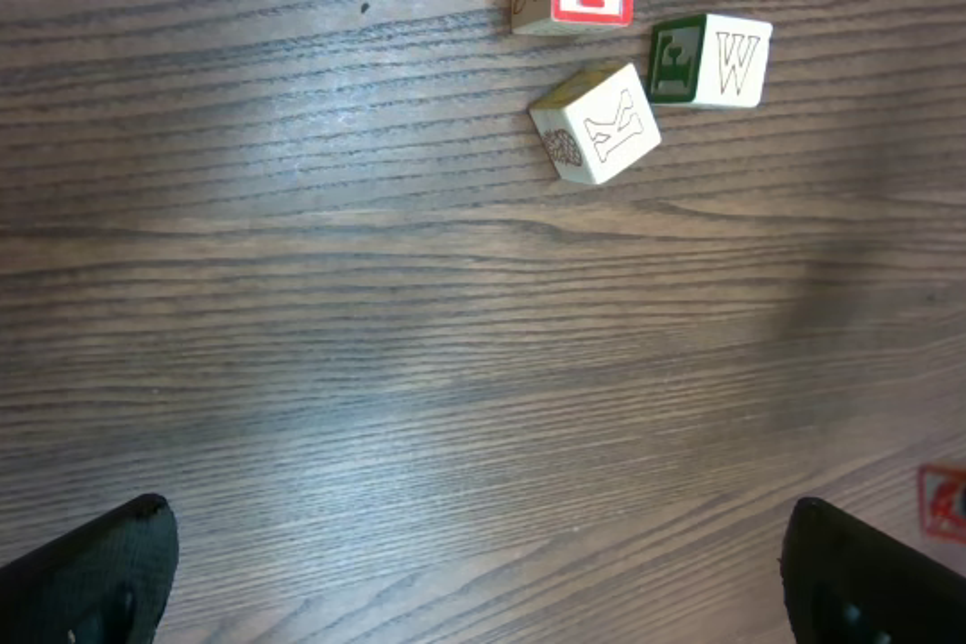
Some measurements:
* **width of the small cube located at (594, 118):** 37 millimetres.
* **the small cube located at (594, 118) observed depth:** 195 millimetres.
